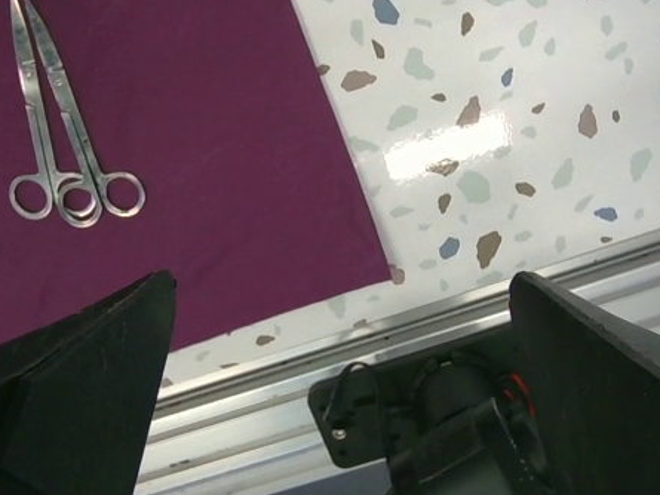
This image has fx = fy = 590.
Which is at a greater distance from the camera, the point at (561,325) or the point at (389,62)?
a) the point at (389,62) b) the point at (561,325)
a
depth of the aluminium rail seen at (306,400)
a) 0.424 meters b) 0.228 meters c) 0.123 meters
a
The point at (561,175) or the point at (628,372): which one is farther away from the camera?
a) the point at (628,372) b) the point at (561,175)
b
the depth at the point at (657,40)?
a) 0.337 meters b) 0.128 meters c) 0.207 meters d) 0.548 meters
a
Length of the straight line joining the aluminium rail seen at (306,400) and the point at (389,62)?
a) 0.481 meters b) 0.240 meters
b
